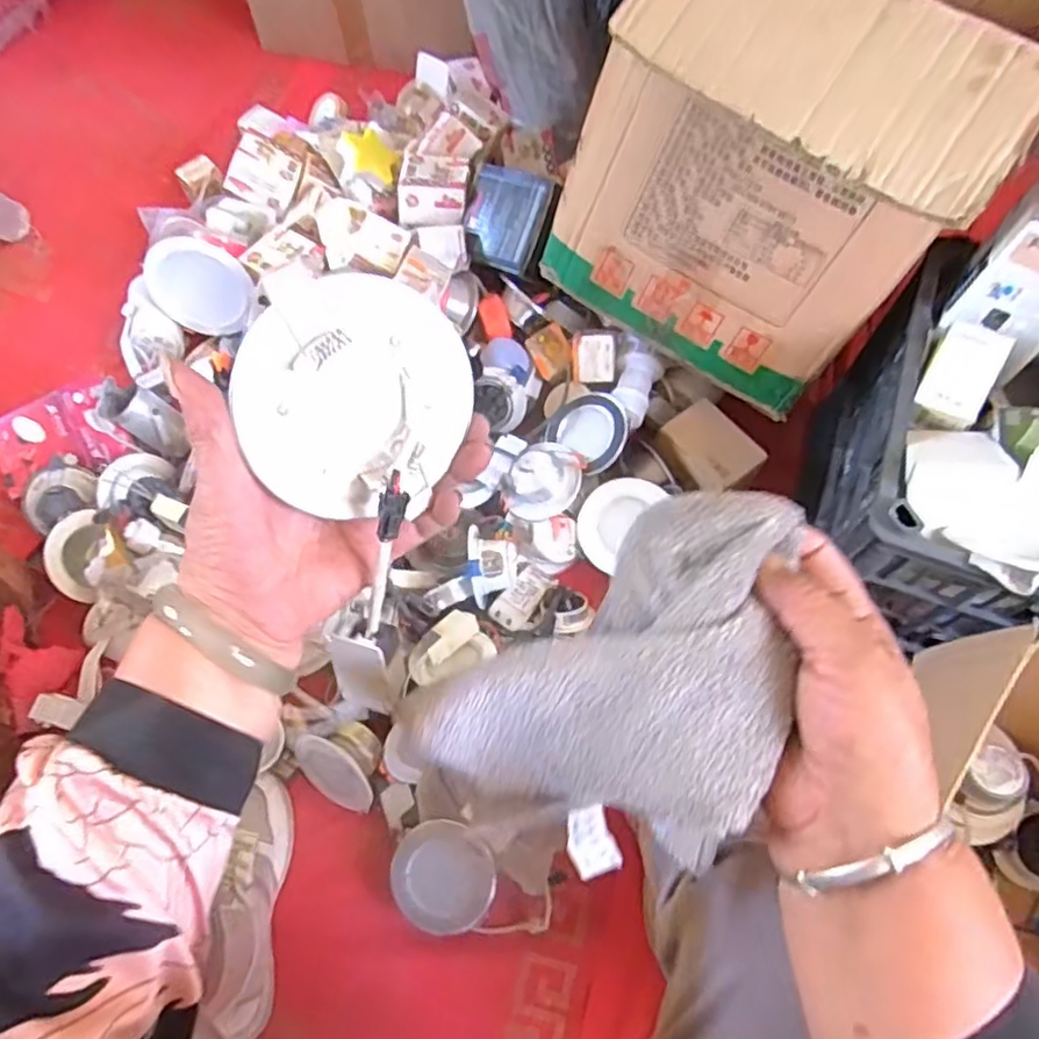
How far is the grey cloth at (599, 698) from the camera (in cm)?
32.5
